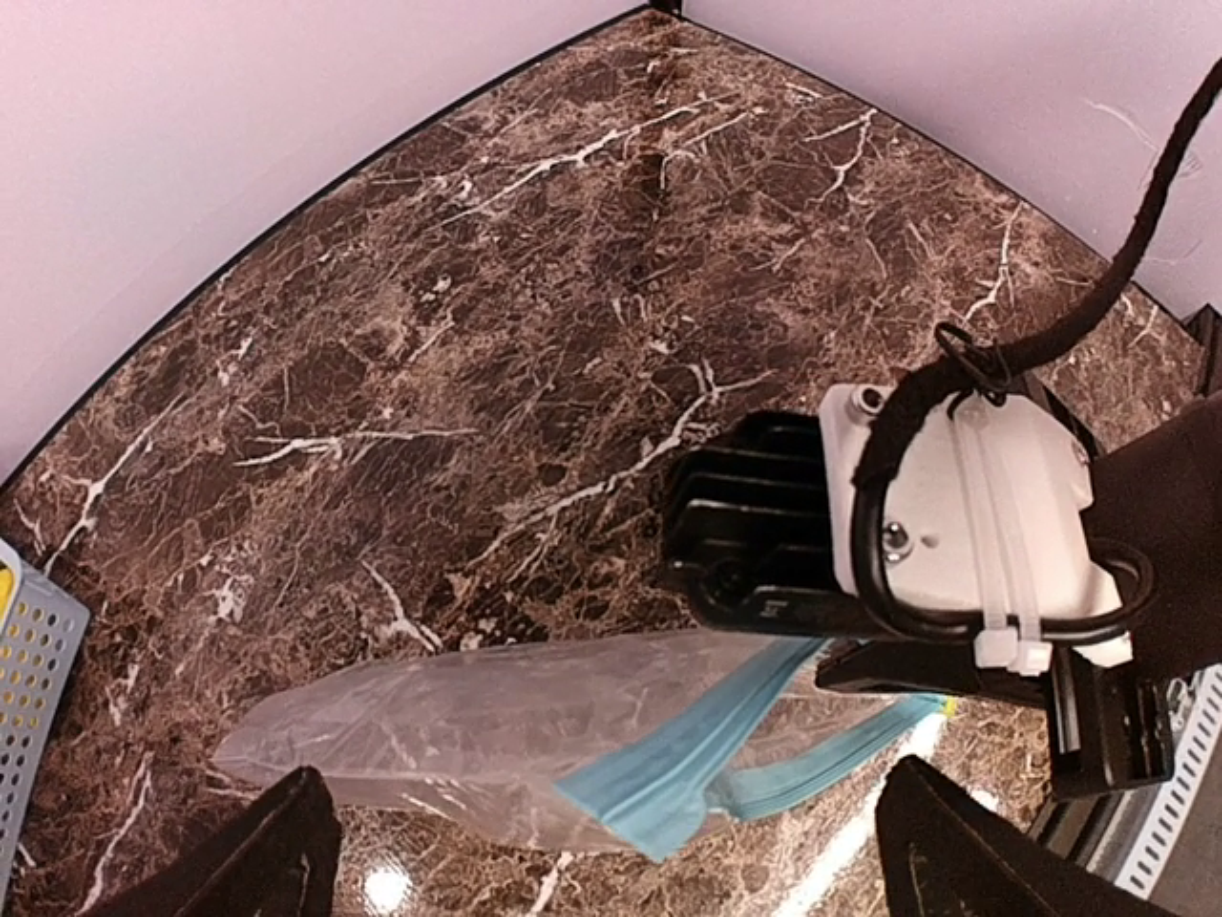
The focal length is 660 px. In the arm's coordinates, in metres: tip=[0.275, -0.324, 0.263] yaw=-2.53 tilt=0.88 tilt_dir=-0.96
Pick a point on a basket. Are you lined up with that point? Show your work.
Basket: pixel (44, 621)
Spot straight below the gripper: (609, 778)
Error right in the picture ≈ -0.352 m
Error up in the picture ≈ 0.056 m
Picture right, in the arm's axes = (cos(yaw), sin(yaw)) = (cos(-2.53), sin(-2.53)) = (-0.819, -0.574)
Picture up, in the arm's axes = (-sin(yaw), cos(yaw)) = (0.574, -0.819)
Move = error right · picture right + error up · picture up = -0.352 · (-0.819, -0.574) + 0.056 · (0.574, -0.819) = (0.320, 0.156) m
Target = tip + move = (0.275, -0.324) + (0.320, 0.156) = (0.595, -0.168) m
Distance to move = √(0.320² + 0.156²) = 0.356 m
Lined up (within 0.02 m)? 0.356 ≥ 0.02, so no
